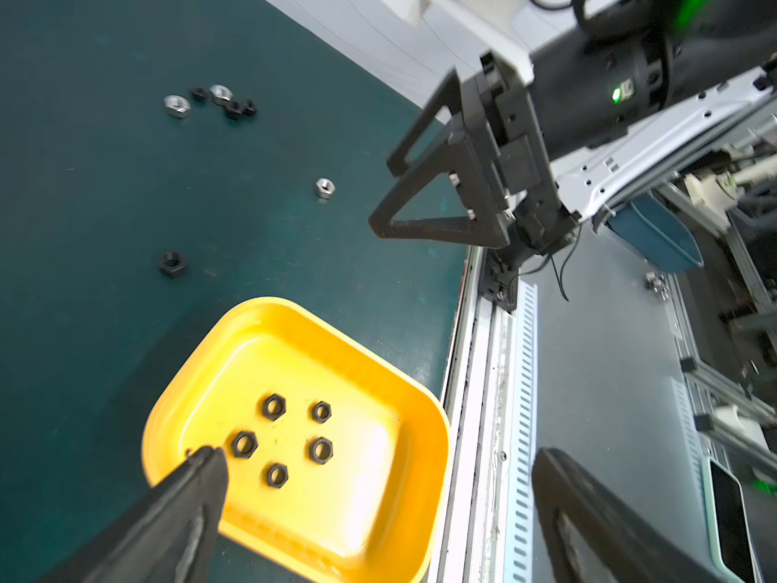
Trimming the image from the top edge downward, which of the silver nut at x=325, y=187 or the black nut at x=273, y=405 stays visible longer?
Options: the silver nut | the black nut
the black nut
Considering only the silver nut at x=325, y=187 and the black nut at x=273, y=405, is the silver nut at x=325, y=187 in the foreground or the background?
Options: the foreground | the background
the background
For an observer way out past the silver nut at x=325, y=187 and the black nut at x=273, y=405, facing the camera, which would be the foreground object, the silver nut at x=325, y=187 or the black nut at x=273, y=405?
Options: the black nut | the silver nut
the silver nut
